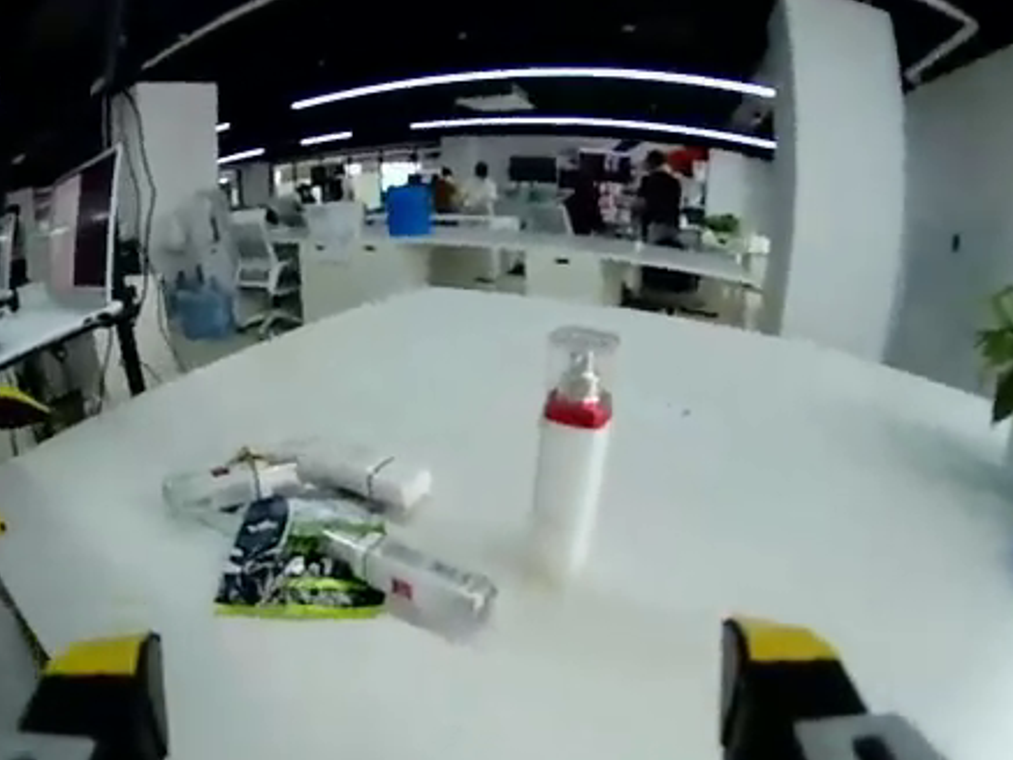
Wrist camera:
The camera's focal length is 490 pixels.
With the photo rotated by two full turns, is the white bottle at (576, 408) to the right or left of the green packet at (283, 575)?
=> right
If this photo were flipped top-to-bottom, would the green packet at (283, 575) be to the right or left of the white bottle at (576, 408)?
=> left
